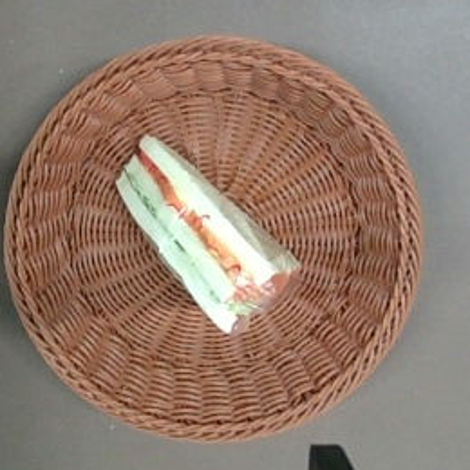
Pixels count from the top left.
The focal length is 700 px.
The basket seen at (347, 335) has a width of 11 in.
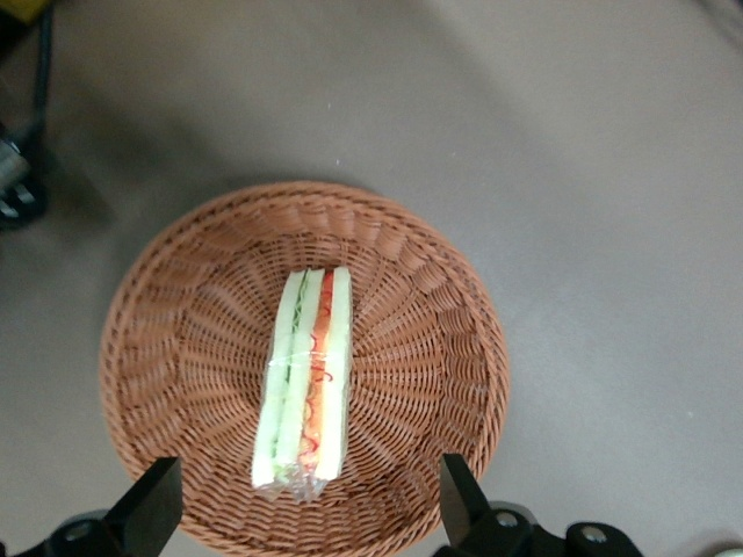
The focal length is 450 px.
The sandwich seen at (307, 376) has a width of 2 in.
